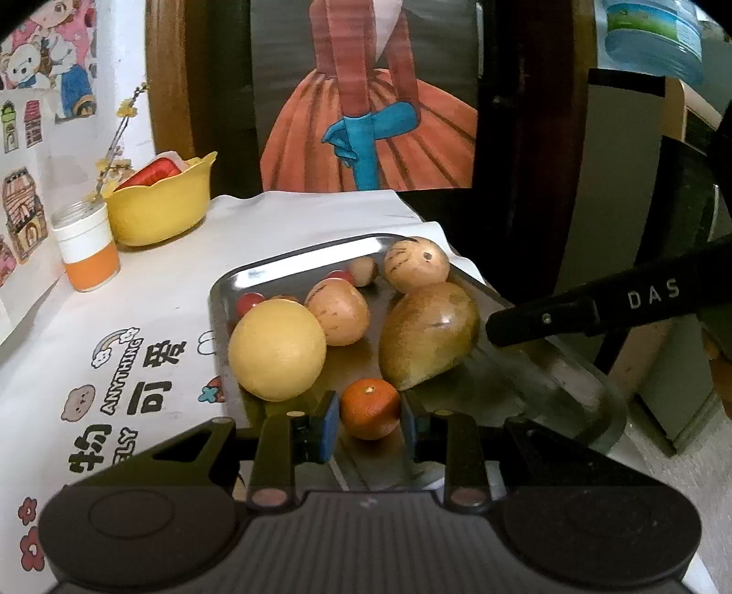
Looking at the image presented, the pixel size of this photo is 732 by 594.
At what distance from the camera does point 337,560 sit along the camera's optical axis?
0.139ft

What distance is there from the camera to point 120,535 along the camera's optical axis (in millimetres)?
37

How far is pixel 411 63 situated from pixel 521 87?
33.2cm

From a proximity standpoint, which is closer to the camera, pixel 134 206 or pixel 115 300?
pixel 115 300

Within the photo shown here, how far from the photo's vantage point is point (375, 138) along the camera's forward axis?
30.69 inches

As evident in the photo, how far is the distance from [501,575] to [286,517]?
0.038 metres

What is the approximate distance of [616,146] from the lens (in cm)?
50.5

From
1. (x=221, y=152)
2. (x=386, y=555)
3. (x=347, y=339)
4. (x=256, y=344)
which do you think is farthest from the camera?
(x=221, y=152)

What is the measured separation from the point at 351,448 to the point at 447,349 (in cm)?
7.3

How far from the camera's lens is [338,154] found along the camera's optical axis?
782mm

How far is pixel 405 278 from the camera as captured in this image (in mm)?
256

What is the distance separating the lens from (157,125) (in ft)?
1.481

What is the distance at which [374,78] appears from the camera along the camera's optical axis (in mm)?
686

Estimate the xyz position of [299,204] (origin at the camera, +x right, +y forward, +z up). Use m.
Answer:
(-0.110, 0.512, 0.179)

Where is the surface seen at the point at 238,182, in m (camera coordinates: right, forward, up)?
(-0.324, 0.755, 0.335)

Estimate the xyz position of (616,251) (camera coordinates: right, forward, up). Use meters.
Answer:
(0.541, 0.590, 0.144)

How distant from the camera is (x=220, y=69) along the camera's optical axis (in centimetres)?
57.5

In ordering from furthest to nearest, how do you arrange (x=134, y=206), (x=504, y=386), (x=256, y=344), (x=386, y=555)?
(x=134, y=206), (x=504, y=386), (x=256, y=344), (x=386, y=555)

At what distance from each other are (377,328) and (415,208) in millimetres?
759

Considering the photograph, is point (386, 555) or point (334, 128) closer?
point (386, 555)

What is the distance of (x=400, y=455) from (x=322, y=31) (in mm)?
864

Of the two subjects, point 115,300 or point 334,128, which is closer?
point 115,300

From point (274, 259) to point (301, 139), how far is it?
0.565 m
